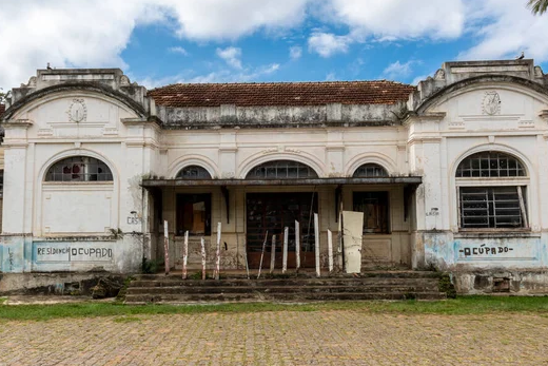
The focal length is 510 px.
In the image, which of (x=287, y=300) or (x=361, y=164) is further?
(x=361, y=164)

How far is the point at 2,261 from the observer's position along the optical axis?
12.7 m

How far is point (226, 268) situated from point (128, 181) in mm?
3557

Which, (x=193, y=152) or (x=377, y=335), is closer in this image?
(x=377, y=335)

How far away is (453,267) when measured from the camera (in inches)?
486

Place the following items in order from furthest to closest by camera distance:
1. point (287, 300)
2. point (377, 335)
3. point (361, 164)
1. point (361, 164)
2. point (287, 300)
3. point (377, 335)

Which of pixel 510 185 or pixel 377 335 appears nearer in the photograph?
pixel 377 335

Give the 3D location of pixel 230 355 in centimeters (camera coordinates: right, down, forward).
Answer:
(-56, 220, 642)

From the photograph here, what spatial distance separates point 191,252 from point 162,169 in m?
2.44

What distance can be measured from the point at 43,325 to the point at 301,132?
7882 mm

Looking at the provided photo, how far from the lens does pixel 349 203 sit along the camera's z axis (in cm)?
1393

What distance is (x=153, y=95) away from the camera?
649 inches

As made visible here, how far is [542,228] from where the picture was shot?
40.8 ft

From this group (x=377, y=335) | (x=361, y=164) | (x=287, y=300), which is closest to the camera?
(x=377, y=335)

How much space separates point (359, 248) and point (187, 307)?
15.0ft

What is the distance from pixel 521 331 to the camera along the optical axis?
7.81 m

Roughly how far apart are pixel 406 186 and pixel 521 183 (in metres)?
2.81

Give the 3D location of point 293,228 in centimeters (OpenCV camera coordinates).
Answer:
(55, 127, 1412)

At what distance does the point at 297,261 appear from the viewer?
1192 centimetres

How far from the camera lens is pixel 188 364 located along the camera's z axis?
6029 millimetres

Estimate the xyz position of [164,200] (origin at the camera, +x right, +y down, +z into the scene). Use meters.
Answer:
(-3.03, 0.50, 14.05)

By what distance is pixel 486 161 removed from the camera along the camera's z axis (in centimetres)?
1294

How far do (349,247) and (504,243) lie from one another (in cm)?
379
